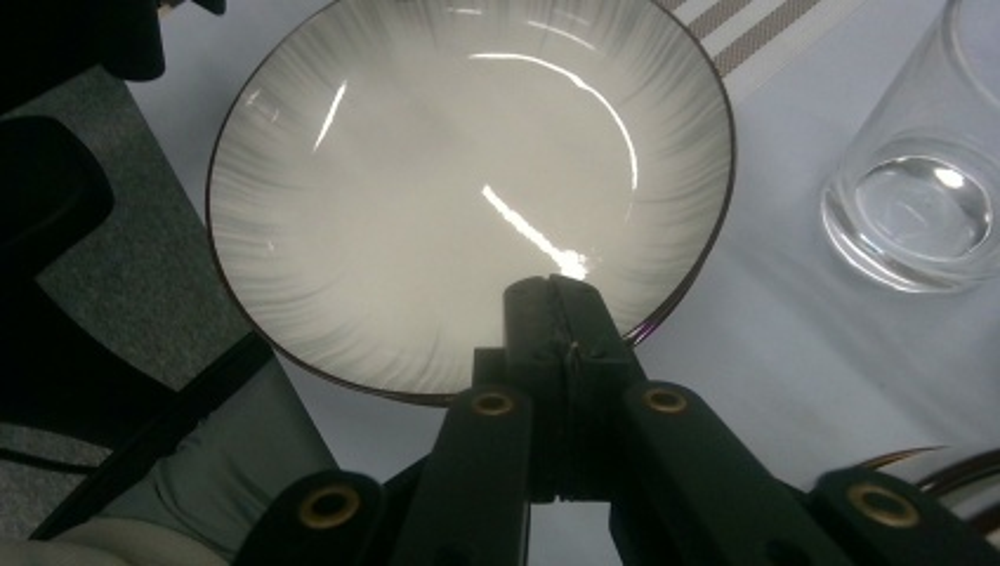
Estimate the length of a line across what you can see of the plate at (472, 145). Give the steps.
Real size ≈ 18.5 cm
Edges: (208, 201), (727, 201)
Size in pixels = 727 - 208 = 519 px
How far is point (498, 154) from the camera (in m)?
0.222
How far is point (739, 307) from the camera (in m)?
0.193
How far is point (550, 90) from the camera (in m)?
0.224
